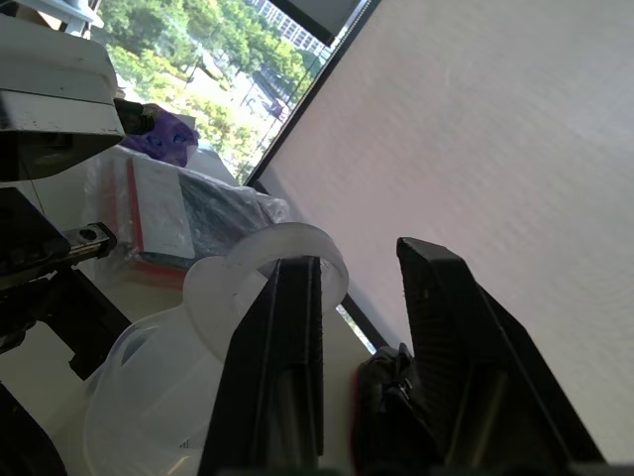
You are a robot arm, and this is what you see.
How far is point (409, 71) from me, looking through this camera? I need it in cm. Its depth is about 69.9 cm.
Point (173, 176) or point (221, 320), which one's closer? Point (221, 320) is in front.
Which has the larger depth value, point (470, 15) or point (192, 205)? That would be point (470, 15).
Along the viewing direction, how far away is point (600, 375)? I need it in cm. It's roughly 54.6 cm from the lens.
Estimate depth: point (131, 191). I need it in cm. It's roughly 41.2 cm from the lens.
